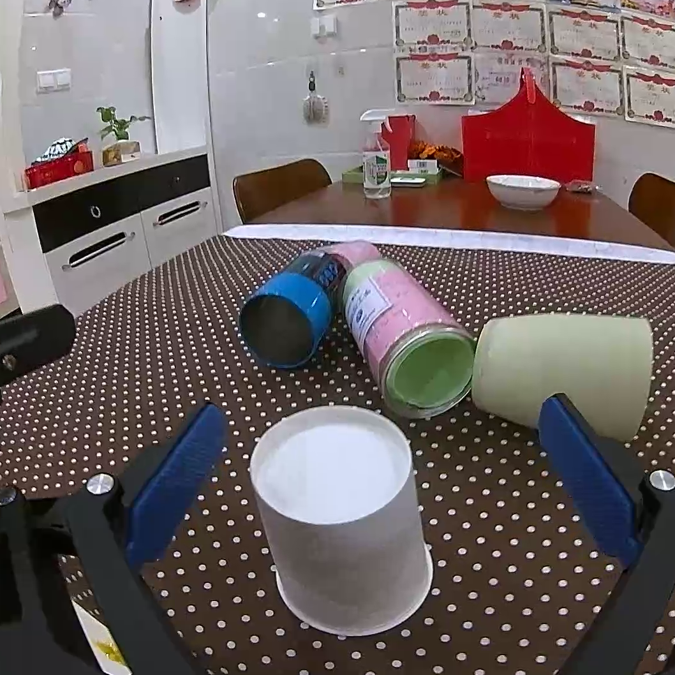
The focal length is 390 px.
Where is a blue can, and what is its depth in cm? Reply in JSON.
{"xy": [287, 320], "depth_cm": 29.5}
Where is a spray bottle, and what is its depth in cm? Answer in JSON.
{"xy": [376, 164], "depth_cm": 90.8}
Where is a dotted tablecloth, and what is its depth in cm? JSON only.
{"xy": [507, 502], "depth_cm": 18.6}
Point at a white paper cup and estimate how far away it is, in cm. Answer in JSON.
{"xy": [344, 518], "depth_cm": 9.7}
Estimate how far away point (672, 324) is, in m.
0.332
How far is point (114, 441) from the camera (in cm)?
22.2
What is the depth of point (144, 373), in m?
0.302
